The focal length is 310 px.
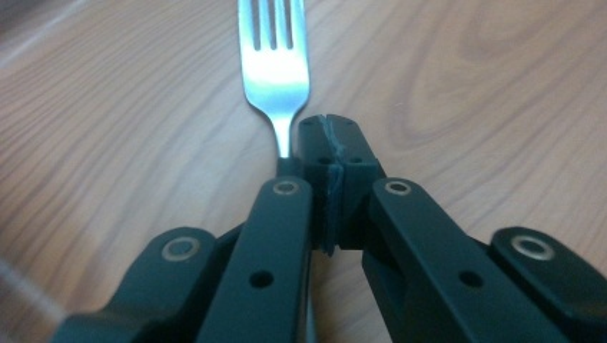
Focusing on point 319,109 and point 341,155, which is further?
point 319,109

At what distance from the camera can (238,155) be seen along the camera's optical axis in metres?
0.109

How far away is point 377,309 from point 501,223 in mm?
59

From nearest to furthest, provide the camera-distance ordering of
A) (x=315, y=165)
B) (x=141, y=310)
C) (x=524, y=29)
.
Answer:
(x=141, y=310) < (x=315, y=165) < (x=524, y=29)

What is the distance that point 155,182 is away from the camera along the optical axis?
104mm

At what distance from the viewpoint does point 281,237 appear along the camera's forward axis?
0.063 m

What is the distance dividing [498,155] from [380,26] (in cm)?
6.9

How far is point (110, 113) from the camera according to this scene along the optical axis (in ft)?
0.342

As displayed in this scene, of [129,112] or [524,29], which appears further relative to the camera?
[524,29]

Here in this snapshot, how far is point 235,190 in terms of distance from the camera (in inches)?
4.22

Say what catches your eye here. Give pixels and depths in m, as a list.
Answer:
- fork (277,70): 0.112 m

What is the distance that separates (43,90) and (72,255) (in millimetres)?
55

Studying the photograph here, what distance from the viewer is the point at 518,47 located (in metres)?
0.127

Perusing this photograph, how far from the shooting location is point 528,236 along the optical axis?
6.4 centimetres

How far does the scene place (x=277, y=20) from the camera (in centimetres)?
11.4

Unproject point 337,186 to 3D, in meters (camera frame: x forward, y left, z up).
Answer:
(0.084, -0.009, -0.004)

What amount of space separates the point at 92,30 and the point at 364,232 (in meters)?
0.113

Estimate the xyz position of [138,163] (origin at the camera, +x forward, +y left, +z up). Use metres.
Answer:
(0.104, 0.056, 0.003)
